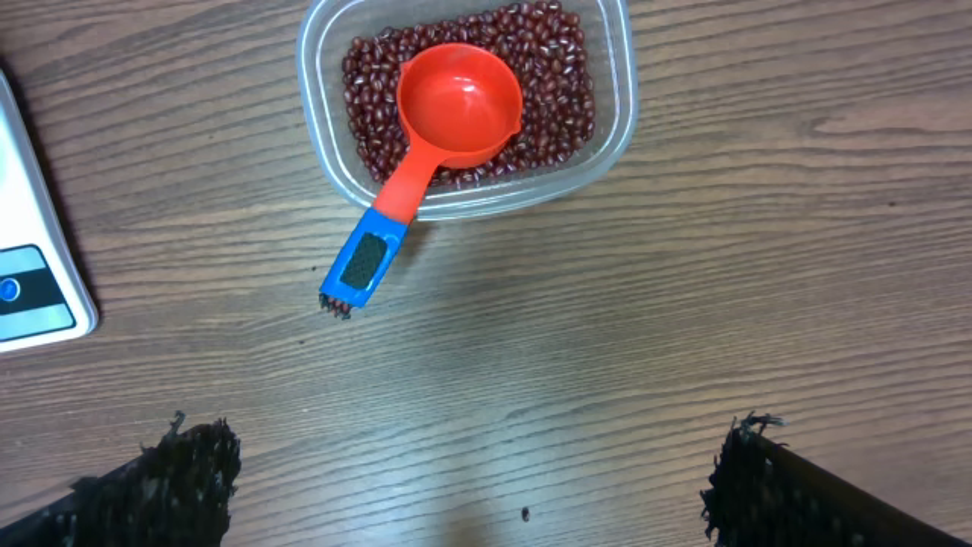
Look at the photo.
Quick one: gripper-relative move to the container seen at [325, 44], all three components, in cm?
Answer: 7.7 left / 7.2 up / 19.1 forward
What's the left-right separation from the fingertips to the scoop seen at [460, 96], in cm?
Answer: 1.3 left
Tell me the sideways offset of the white scale seen at [49, 313] relative to the end effector. (in cm)
Answer: 26.9 left
fingertips to the scoop seen at [460, 96], forward component along the gripper's axis only, in cm? Digits only.
Answer: 21.2
